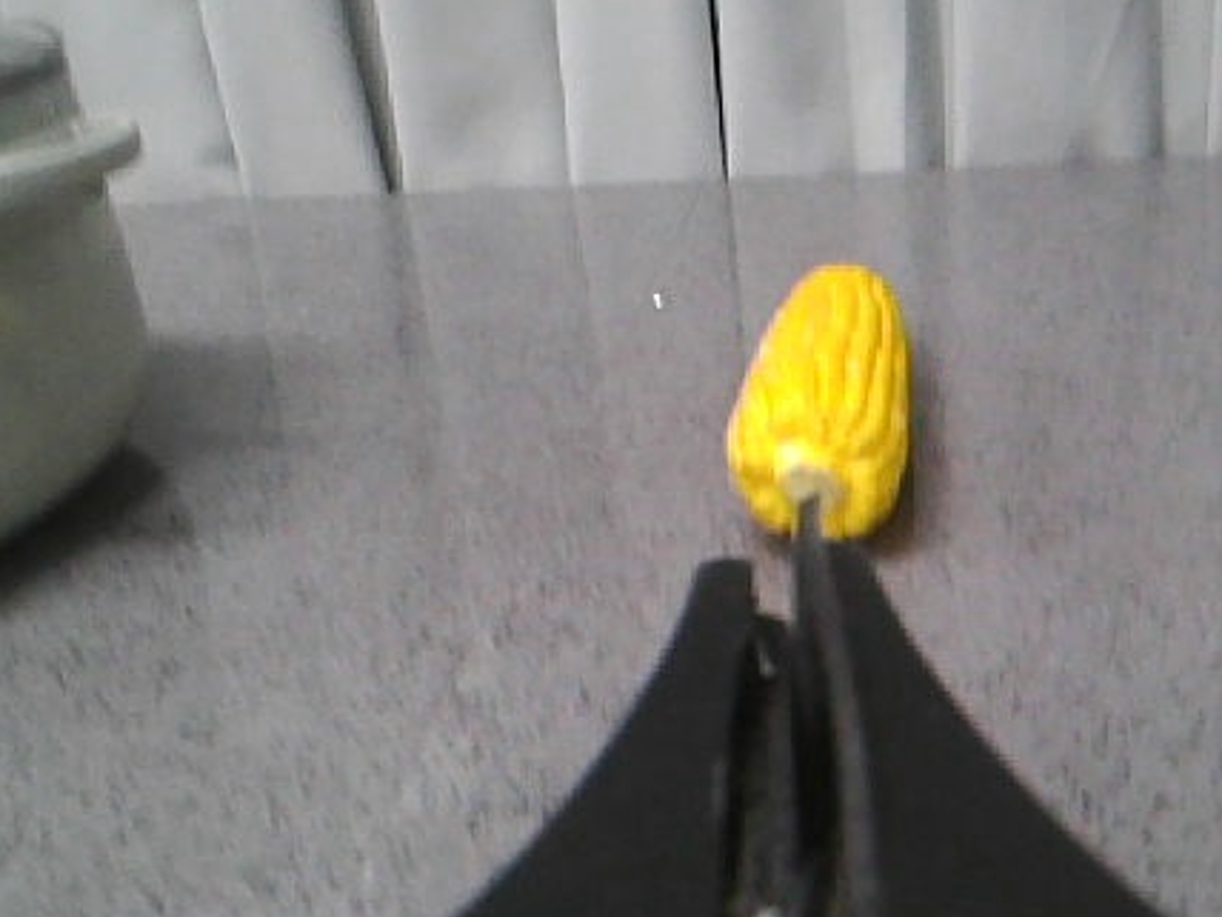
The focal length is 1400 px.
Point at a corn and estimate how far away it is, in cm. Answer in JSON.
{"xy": [820, 407], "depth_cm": 39.0}
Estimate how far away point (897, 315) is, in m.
0.483
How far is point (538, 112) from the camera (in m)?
0.809
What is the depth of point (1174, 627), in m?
0.354
